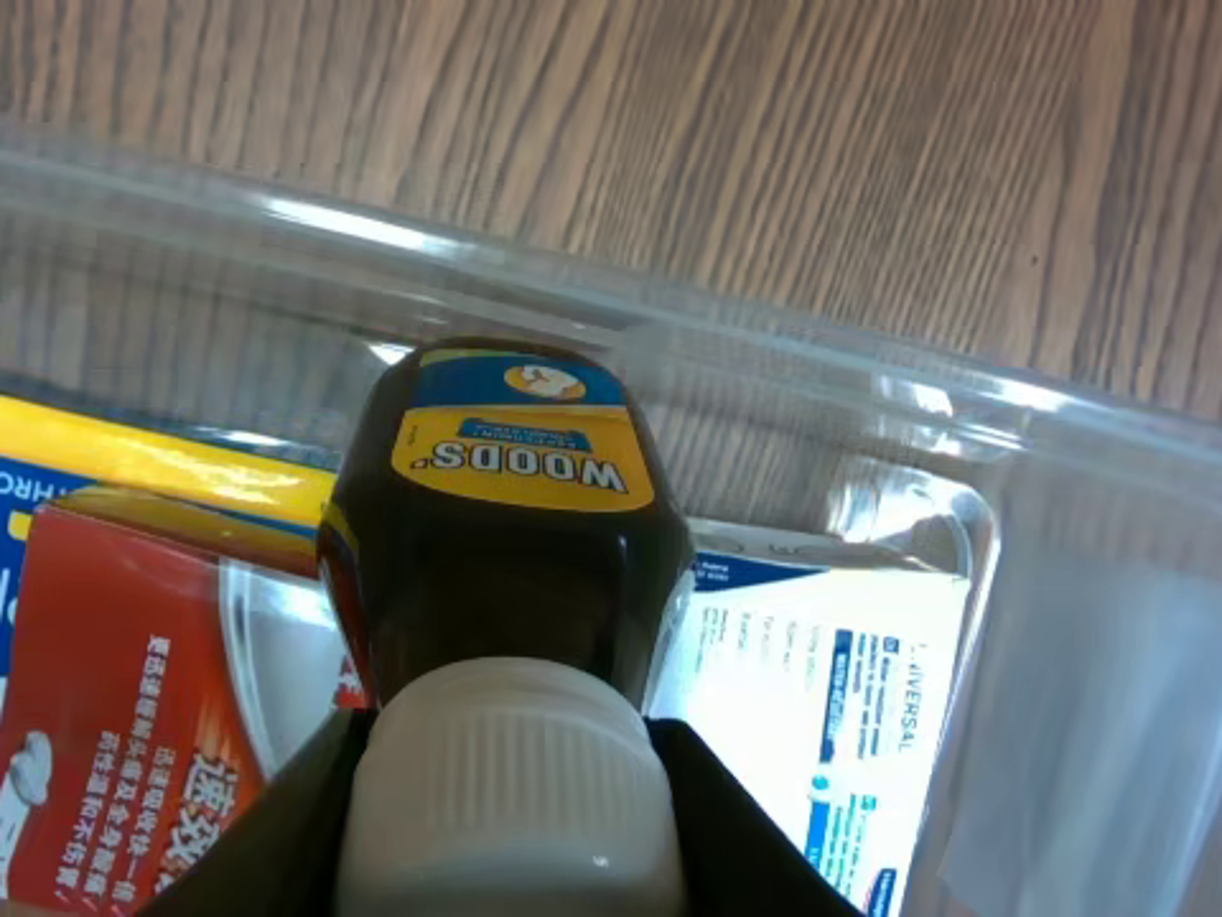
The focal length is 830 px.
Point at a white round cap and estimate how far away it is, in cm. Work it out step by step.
Position in the image: (512, 811)
Opposite edges: (355, 787), (668, 787)
Span in the image = 668 - 355 = 313 px
True span ≈ 2.8 cm
Depth = focal length × true span / span in the image = 830 × 2.8 / 313 = 7.4 cm
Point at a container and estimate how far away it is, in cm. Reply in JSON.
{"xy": [133, 284], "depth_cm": 19.7}
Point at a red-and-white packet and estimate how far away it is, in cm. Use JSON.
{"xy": [128, 762], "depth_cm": 14.0}
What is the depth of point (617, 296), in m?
0.20
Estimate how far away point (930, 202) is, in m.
0.20
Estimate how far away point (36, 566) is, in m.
0.14
